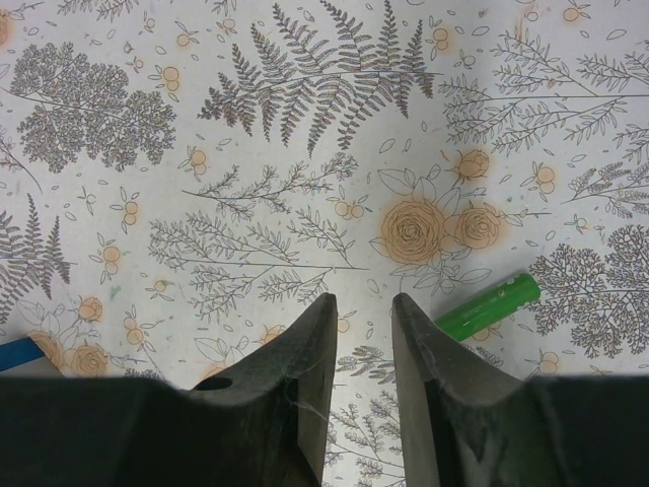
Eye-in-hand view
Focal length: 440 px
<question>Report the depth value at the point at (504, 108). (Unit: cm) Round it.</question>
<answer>26</answer>
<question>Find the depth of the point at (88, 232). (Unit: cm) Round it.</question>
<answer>33</answer>
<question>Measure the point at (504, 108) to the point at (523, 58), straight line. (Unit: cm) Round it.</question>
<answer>3</answer>
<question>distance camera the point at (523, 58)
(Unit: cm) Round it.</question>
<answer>26</answer>
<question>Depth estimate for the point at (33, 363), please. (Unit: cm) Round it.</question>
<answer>33</answer>
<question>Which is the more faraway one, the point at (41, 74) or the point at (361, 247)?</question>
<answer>point at (41, 74)</answer>
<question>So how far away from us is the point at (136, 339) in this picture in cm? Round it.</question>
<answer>33</answer>
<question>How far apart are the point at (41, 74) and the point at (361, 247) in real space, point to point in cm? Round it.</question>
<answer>26</answer>
